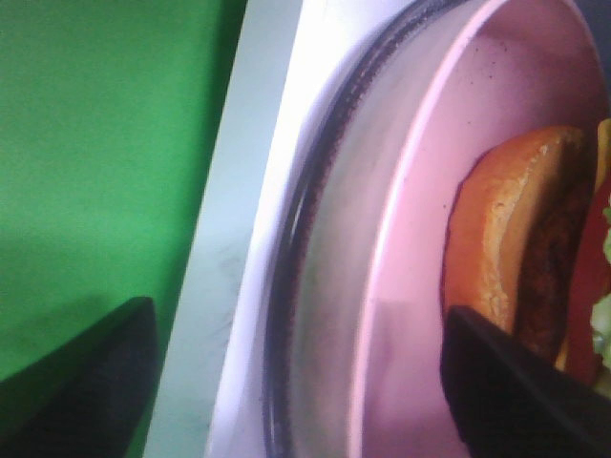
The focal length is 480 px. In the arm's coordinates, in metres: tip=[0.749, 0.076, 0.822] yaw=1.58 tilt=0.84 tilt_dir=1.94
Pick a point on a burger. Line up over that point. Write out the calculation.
Burger: pixel (527, 255)
Going straight down, the gripper lands at: (190, 297)
Offset right in the picture ≈ 0.071 m
Offset up in the picture ≈ 0.015 m
Picture right, in the arm's axes = (cos(yaw), sin(yaw)) = (cos(1.58), sin(1.58)) = (-0.009, 1.000)
Picture up, in the arm's axes = (-sin(yaw), cos(yaw)) = (-1.000, -0.009)
Move = offset right × picture right + offset up × picture up = 0.071 × (-0.009, 1.000) + 0.015 × (-1.000, -0.009) = (-0.016, 0.071) m
Goal = tip + move = (0.749, 0.076) + (-0.016, 0.071) = (0.733, 0.147) m
Length of the move = √((-0.016)² + 0.071²) = 0.073 m
Lined up before the move (within 0.02 m)? 0.073 ≥ 0.02, so no
